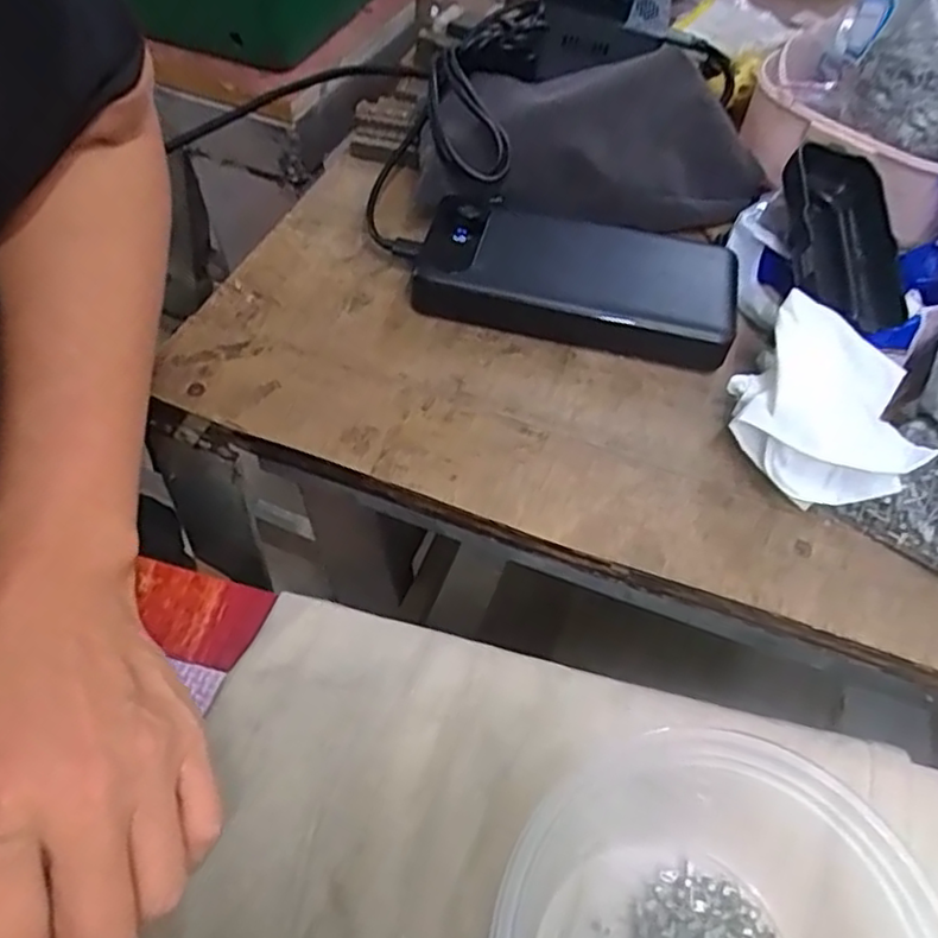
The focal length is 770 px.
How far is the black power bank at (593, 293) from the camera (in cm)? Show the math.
Opposite edges: (421, 249), (736, 315)
Actual span ≈ 16.0 cm
Apparent span = √((736 - 421)² + (315 - 249)²) = 322 px
Distance = focal length · actual span / apparent span = 770 · 16.0 / 322 = 38.3 cm
